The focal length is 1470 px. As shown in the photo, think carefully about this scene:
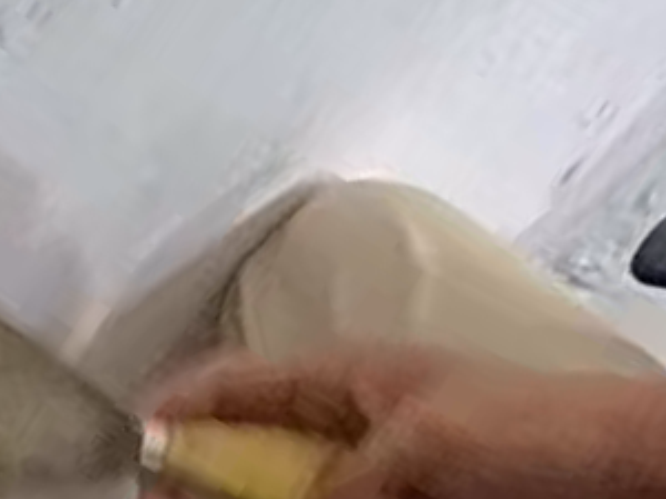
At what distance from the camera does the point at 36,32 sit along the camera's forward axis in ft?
1.669

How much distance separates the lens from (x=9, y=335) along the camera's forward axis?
17.24 inches

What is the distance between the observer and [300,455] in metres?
0.453

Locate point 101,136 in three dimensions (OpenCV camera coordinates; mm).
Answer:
(-95, -46, 598)

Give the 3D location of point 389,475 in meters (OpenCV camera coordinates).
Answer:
(0.017, 0.070, 0.457)

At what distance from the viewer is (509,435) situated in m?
0.458

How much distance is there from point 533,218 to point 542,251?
4.7 cm

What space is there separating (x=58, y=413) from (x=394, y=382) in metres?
0.104

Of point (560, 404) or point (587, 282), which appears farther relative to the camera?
point (587, 282)

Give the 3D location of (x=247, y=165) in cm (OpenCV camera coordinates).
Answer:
(-4.0, -3.9, 68.4)

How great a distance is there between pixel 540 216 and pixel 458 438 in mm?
834

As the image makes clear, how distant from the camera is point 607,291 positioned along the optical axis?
131.9cm

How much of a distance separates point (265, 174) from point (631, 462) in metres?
0.289

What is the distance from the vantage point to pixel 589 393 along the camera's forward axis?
0.462 m

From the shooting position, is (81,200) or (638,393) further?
(81,200)

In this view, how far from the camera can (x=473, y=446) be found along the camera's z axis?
0.458m

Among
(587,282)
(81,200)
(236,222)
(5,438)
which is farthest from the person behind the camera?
(587,282)

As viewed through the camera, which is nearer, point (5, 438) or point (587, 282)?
point (5, 438)

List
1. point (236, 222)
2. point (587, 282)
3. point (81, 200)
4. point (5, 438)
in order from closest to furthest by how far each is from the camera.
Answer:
1. point (5, 438)
2. point (81, 200)
3. point (236, 222)
4. point (587, 282)

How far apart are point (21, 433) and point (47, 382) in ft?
0.058

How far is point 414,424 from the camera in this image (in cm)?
45.7

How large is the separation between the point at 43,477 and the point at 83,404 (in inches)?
0.99

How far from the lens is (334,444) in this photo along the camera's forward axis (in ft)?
1.499
